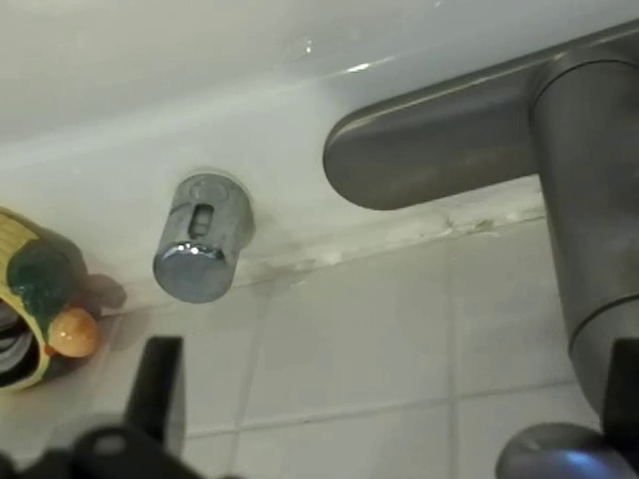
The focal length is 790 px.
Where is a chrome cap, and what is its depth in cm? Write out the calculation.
Location: (202, 238)
Edges: (164, 225), (243, 250)
Size in the image = sqrt((243 - 164)**2 + (250 - 225)**2) = 83 px
True size ~ 4.2 cm
Depth = focal length * true size / size in the image = 790 * 4.2 / 83 = 40.0 cm
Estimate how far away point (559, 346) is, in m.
0.342
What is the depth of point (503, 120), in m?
0.368
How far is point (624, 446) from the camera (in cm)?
15.4
